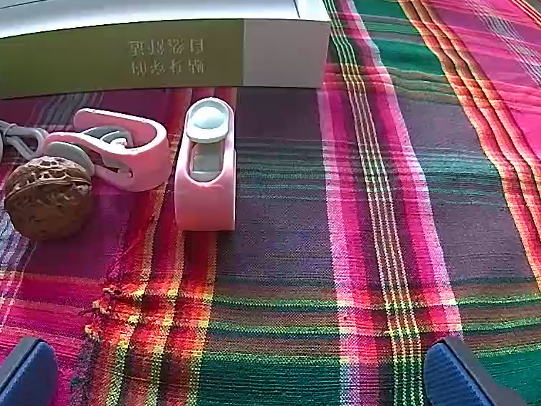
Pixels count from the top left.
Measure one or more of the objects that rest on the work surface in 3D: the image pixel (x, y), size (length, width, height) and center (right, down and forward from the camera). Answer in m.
1. pink plastic device: [205, 177], [0.044, 0.018, 0.022], [-0.020, -0.011, 0.146] m

